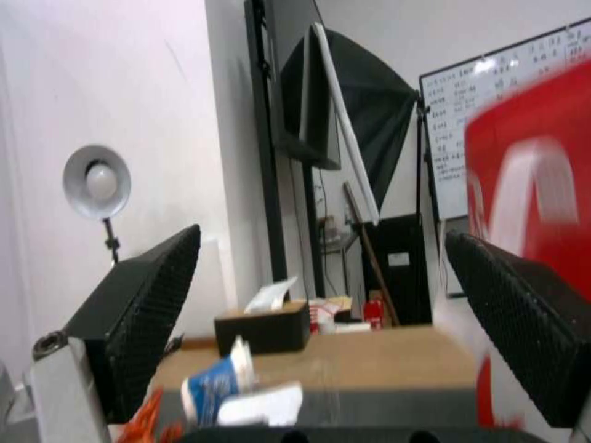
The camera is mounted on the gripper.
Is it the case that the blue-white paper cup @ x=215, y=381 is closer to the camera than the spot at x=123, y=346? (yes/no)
No.
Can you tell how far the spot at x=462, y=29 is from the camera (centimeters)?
231.0 cm from the camera.
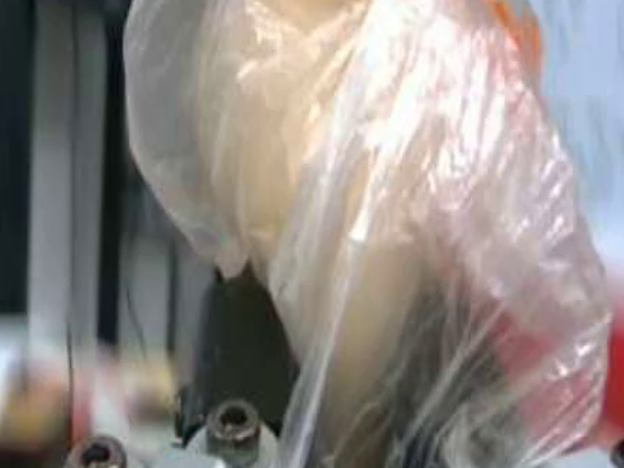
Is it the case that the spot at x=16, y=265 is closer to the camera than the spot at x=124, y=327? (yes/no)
Yes.
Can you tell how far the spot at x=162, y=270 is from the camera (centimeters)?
177.6 cm from the camera.
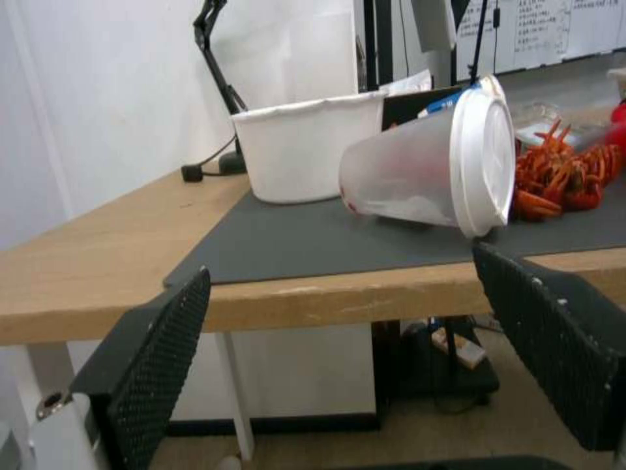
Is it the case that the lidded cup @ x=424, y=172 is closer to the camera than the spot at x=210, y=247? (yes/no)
Yes.
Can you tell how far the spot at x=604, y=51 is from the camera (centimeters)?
227.0 cm from the camera.
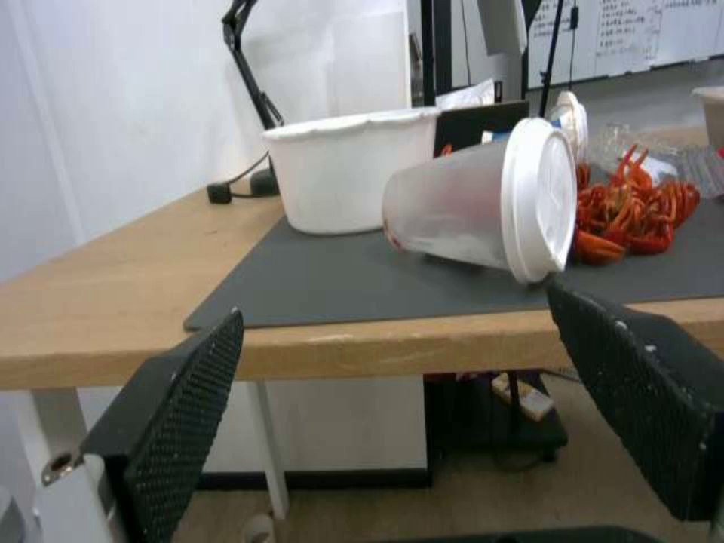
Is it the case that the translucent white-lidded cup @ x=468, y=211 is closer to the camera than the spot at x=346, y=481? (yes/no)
Yes.
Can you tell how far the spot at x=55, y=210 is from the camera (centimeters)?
90.6 cm from the camera.
